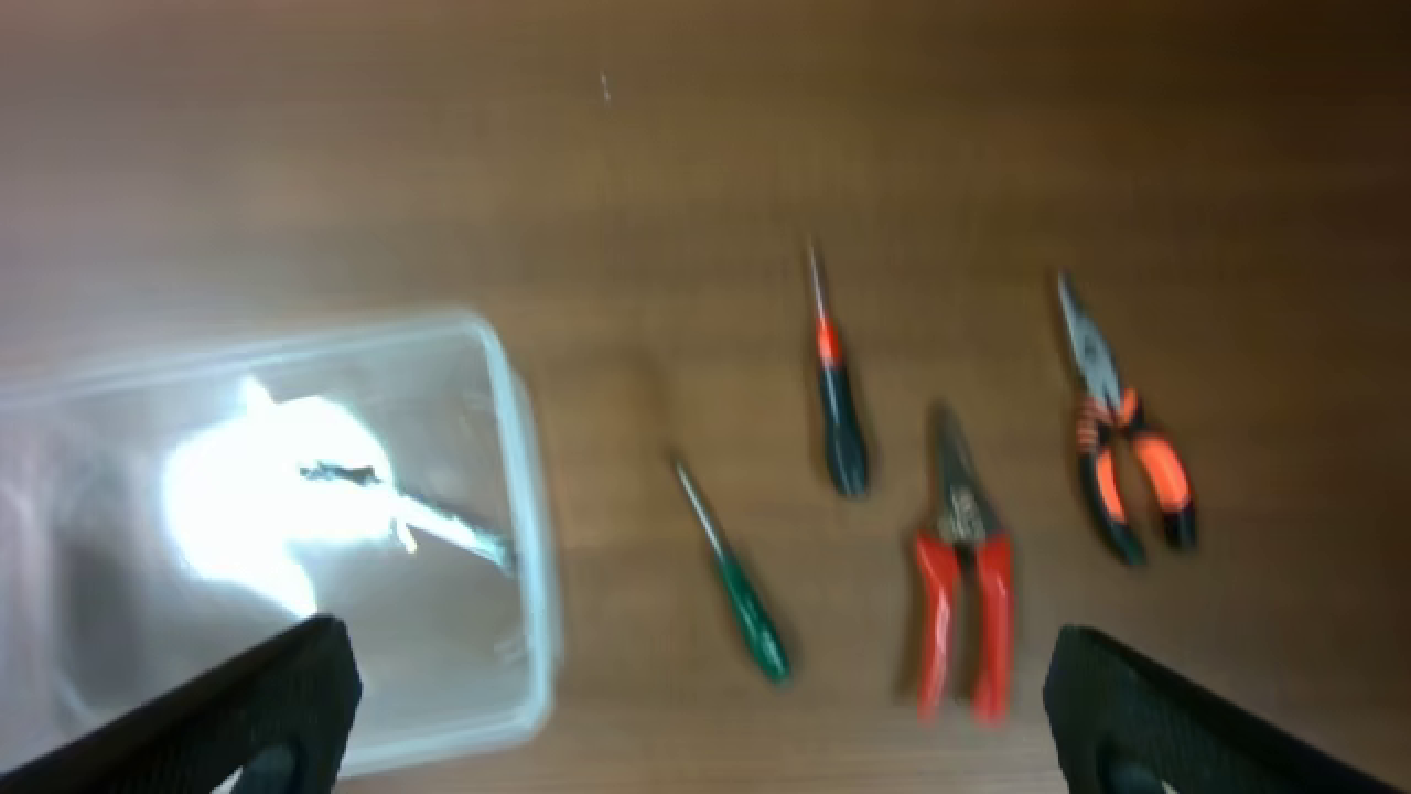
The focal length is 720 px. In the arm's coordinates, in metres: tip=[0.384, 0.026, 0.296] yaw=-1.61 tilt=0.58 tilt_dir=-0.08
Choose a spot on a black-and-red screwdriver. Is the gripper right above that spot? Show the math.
Black-and-red screwdriver: at (845, 448)
Where the gripper would land: (684, 538)
Offset right in the picture ≈ 0.087 m
Offset up in the picture ≈ 0.049 m
Picture right, in the arm's axes = (cos(yaw), sin(yaw)) = (cos(-1.61), sin(-1.61)) = (-0.039, -0.999)
Picture up, in the arm's axes = (-sin(yaw), cos(yaw)) = (0.999, -0.039)
Move = offset right × picture right + offset up × picture up = 0.087 × (-0.039, -0.999) + 0.049 × (0.999, -0.039) = (0.046, -0.089) m
Goal = tip + move = (0.384, 0.026) + (0.046, -0.089) = (0.430, -0.063) m
Length of the move = √(0.046² + (-0.089)²) = 0.100 m
Lined up (within 0.02 m)? 0.100 ≥ 0.02, so no
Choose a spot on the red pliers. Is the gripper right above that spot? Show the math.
Red pliers: at (962, 532)
Where the gripper would land: (684, 538)
Offset right in the picture ≈ 0.153 m
Offset up in the picture ≈ 0.005 m
Picture right, in the arm's axes = (cos(yaw), sin(yaw)) = (cos(-1.61), sin(-1.61)) = (-0.039, -0.999)
Picture up, in the arm's axes = (-sin(yaw), cos(yaw)) = (0.999, -0.039)
Move = offset right × picture right + offset up × picture up = 0.153 × (-0.039, -0.999) + 0.005 × (0.999, -0.039) = (-0.001, -0.153) m
Goal = tip + move = (0.384, 0.026) + (-0.001, -0.153) = (0.383, -0.127) m
Length of the move = √((-0.001)² + (-0.153)²) = 0.153 m
Lined up (within 0.02 m)? 0.153 ≥ 0.02, so no
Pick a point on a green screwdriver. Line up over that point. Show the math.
Green screwdriver: at (757, 627)
Where the gripper would land: (684, 538)
Offset right in the picture ≈ 0.040 m
Offset up in the picture ≈ -0.045 m
Picture right, in the arm's axes = (cos(yaw), sin(yaw)) = (cos(-1.61), sin(-1.61)) = (-0.039, -0.999)
Picture up, in the arm's axes = (-sin(yaw), cos(yaw)) = (0.999, -0.039)
Move = offset right × picture right + offset up × picture up = 0.040 × (-0.039, -0.999) + (-0.045) × (0.999, -0.039) = (-0.047, -0.038) m
Goal = tip + move = (0.384, 0.026) + (-0.047, -0.038) = (0.337, -0.012) m
Length of the move = √((-0.047)² + (-0.038)²) = 0.060 m
Lined up before the move (within 0.02 m)? 0.060 ≥ 0.02, so no
